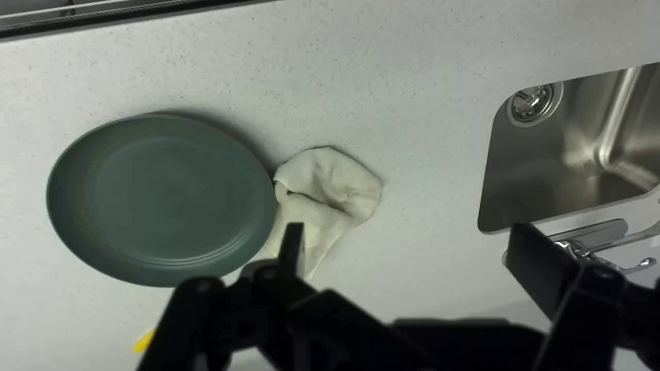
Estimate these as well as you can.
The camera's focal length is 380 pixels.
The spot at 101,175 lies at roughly 43.9 cm from the camera.
